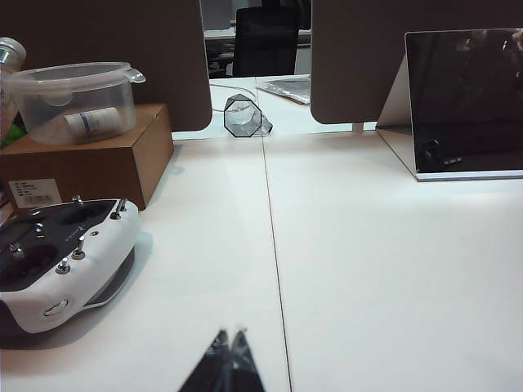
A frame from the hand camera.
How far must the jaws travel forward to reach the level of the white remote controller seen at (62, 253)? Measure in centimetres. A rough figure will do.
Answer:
Around 19 centimetres
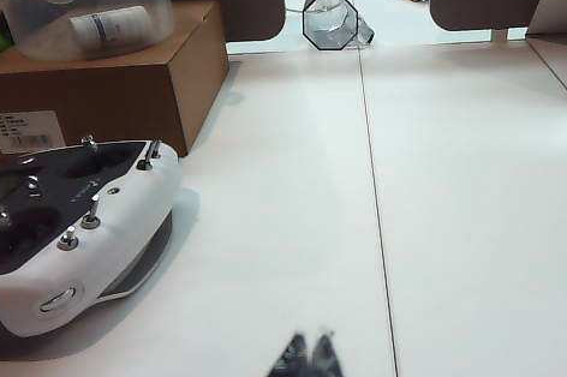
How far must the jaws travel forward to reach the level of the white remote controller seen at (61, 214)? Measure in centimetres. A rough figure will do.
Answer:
Around 20 centimetres
